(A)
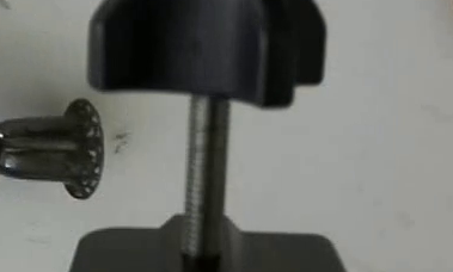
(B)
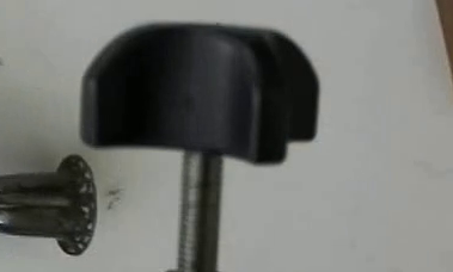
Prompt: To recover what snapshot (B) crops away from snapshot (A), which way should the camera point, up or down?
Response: Down

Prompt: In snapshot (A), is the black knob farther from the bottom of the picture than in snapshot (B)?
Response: Yes

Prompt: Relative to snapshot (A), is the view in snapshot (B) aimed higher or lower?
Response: Higher

